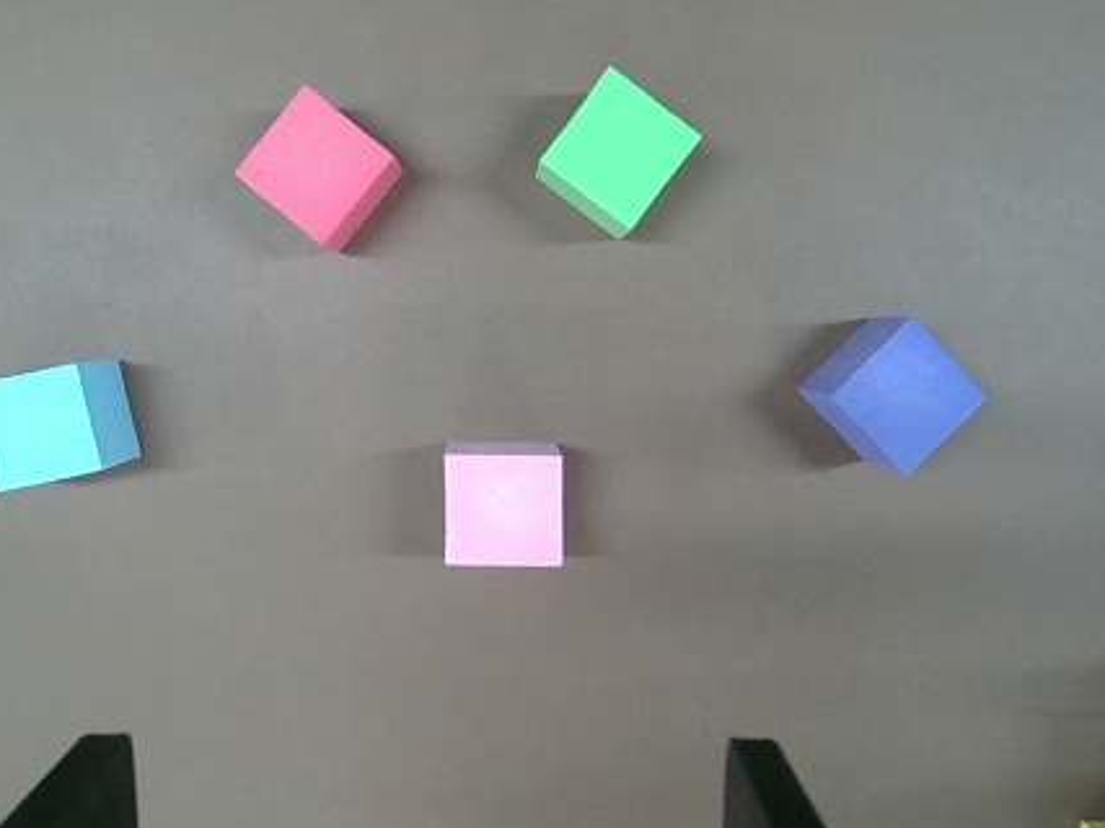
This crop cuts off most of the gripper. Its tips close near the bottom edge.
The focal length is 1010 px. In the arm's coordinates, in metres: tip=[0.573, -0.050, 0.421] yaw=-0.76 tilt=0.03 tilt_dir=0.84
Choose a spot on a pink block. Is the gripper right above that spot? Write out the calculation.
Pink block: at (314, 166)
Where the gripper would land: (475, 497)
Gap right in the image: about -0.078 m
Gap up in the image: about 0.174 m
Image right, in the arm's axes = (cos(yaw), sin(yaw)) = (cos(-0.76), sin(-0.76)) = (0.725, -0.689)
Image up, in the arm's axes = (-sin(yaw), cos(yaw)) = (0.689, 0.725)
Move = gap right * image right + gap up * image up = -0.078 * (0.725, -0.689) + 0.174 * (0.689, 0.725) = (0.063, 0.180) m
New position = tip + move = (0.573, -0.050) + (0.063, 0.180) = (0.636, 0.130) m
Distance to move = sqrt(0.063^2 + 0.180^2) = 0.191 m
Lined up (within 0.02 m)? 0.191 >= 0.02, so no
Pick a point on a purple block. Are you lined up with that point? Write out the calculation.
Purple block: at (888, 392)
Where the gripper would land: (475, 497)
Gap right in the image: about 0.218 m
Gap up in the image: about 0.052 m
Image right, in the arm's axes = (cos(yaw), sin(yaw)) = (cos(-0.76), sin(-0.76)) = (0.725, -0.689)
Image up, in the arm's axes = (-sin(yaw), cos(yaw)) = (0.689, 0.725)
Move = gap right * image right + gap up * image up = 0.218 * (0.725, -0.689) + 0.052 * (0.689, 0.725) = (0.194, -0.113) m
New position = tip + move = (0.573, -0.050) + (0.194, -0.113) = (0.767, -0.163) m
Distance to move = sqrt(0.194^2 + (-0.113)^2) = 0.225 m
Lined up (within 0.02 m)? 0.225 >= 0.02, so no
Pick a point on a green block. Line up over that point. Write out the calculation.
Green block: at (619, 148)
Where the gripper would land: (475, 497)
Gap right in the image: about 0.078 m
Gap up in the image: about 0.179 m
Image right, in the arm's axes = (cos(yaw), sin(yaw)) = (cos(-0.76), sin(-0.76)) = (0.725, -0.689)
Image up, in the arm's axes = (-sin(yaw), cos(yaw)) = (0.689, 0.725)
Move = gap right * image right + gap up * image up = 0.078 * (0.725, -0.689) + 0.179 * (0.689, 0.725) = (0.180, 0.076) m
New position = tip + move = (0.573, -0.050) + (0.180, 0.076) = (0.753, 0.026) m
Distance to move = sqrt(0.180^2 + 0.076^2) = 0.195 m
Already lined up (within 0.02 m)? 0.195 >= 0.02, so no
